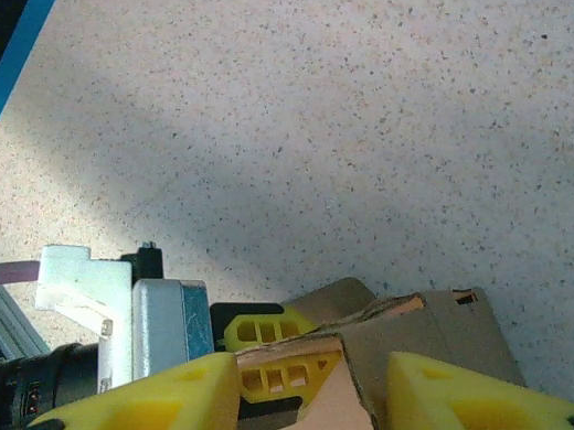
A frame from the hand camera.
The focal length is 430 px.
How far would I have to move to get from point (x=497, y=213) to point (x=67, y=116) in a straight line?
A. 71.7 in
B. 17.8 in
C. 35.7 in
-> B
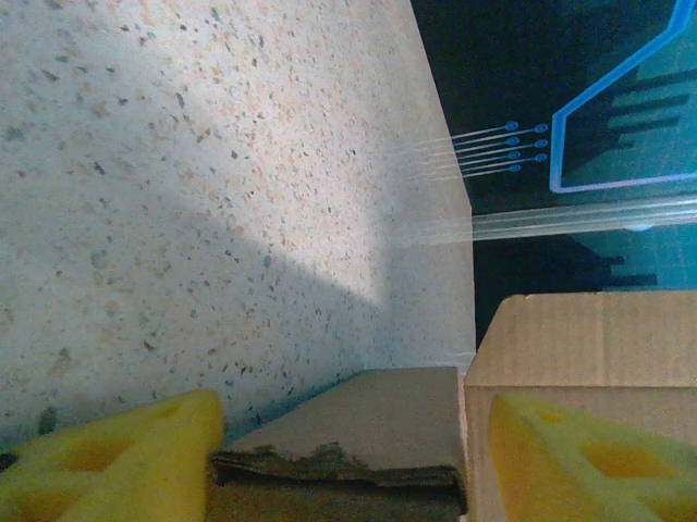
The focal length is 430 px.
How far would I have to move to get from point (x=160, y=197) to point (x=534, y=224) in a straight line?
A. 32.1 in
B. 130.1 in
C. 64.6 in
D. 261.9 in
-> A
